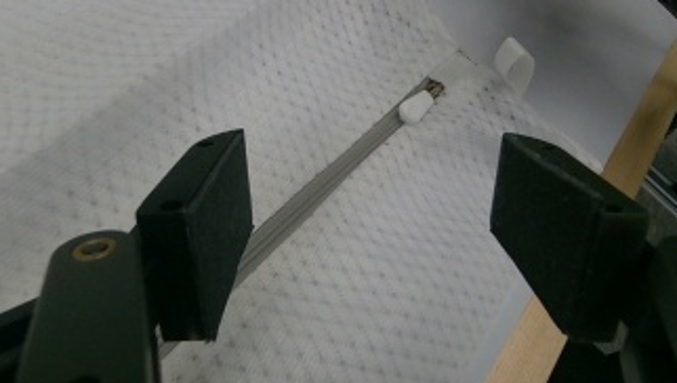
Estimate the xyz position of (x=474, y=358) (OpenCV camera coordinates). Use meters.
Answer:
(0.052, 0.064, 0.175)

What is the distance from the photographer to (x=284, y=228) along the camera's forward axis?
6.67 inches

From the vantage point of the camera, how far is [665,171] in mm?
1293

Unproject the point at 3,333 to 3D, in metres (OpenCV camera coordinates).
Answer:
(-0.048, 0.020, 0.065)

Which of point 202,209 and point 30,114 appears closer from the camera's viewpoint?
point 202,209

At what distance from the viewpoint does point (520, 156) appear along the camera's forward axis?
9.9 centimetres

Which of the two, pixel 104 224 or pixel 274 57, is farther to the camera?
pixel 274 57

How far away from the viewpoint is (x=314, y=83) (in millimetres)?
199

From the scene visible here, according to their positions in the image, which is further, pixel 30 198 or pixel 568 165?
pixel 30 198

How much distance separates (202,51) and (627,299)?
0.555ft

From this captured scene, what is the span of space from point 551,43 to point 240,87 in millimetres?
186

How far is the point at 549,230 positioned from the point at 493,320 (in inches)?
4.18

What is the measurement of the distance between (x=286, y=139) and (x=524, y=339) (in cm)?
12.8

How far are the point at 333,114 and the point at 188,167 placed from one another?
0.367 ft

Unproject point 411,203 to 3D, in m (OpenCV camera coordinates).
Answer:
(0.030, 0.005, 0.190)

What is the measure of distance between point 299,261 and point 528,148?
94 mm

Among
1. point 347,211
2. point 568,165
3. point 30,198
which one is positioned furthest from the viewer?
point 347,211

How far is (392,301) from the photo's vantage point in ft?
0.56

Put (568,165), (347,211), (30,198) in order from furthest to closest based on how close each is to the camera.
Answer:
(347,211), (30,198), (568,165)

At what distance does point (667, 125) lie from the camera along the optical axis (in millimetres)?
295

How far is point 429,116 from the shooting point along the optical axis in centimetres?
20.8

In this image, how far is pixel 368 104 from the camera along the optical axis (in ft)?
0.67

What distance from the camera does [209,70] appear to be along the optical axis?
0.18 meters
